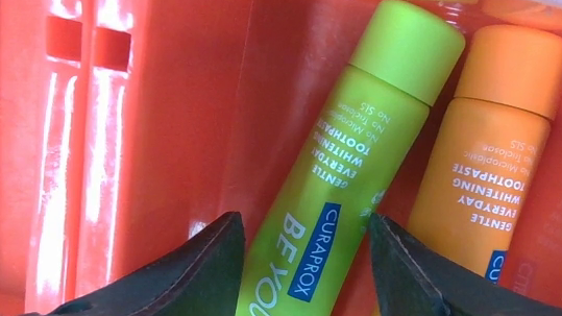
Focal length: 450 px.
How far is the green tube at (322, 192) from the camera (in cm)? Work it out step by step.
Physical size ≈ 2.7 cm
Edges: (287, 176), (370, 215)
Size in the image = √((370 - 287)² + (215 - 176)²) = 92 px
Depth = focal length × physical size / size in the image = 450 × 2.7 / 92 = 13.2 cm
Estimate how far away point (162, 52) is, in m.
0.104
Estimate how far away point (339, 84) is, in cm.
13.1
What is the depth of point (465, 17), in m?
0.118
